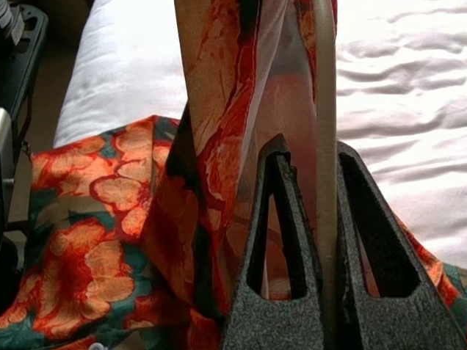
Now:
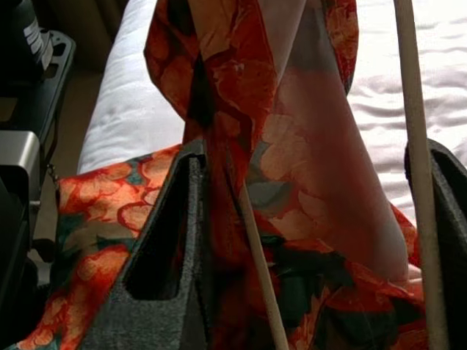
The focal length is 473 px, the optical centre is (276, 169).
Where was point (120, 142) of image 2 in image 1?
[94, 116]
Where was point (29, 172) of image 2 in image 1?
[1, 149]
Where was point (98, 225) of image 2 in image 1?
[70, 199]
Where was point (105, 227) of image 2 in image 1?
[77, 201]
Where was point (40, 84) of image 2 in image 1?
[10, 59]
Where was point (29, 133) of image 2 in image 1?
[0, 110]
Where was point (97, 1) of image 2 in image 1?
out of view
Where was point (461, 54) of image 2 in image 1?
[444, 16]
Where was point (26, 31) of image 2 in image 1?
out of view
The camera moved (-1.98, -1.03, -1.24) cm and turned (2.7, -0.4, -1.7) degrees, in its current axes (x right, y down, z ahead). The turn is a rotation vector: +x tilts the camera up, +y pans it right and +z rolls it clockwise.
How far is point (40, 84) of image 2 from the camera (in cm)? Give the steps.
In image 1: (10, 59)
Lens distortion: small
Without the rotation = (10, 59) rotated by (-2.7, 0.4, 1.7) degrees = (20, 75)
Shift in x = 20 - 40 = -20 px
Pixels from centre = 20 - 276 = -256 px
Depth = (focal length * move right - pixels from centre * move ahead) / shift = (473 * (-1.98) - (-256) * (-1.24)) / (-20) = (-936.54 - 317.44) / (-20) = -1253.98 / (-20) = 62.7 cm
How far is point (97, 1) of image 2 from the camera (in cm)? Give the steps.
In image 1: out of view, so can't triangulate
Estimated depth ~ 150.6 cm
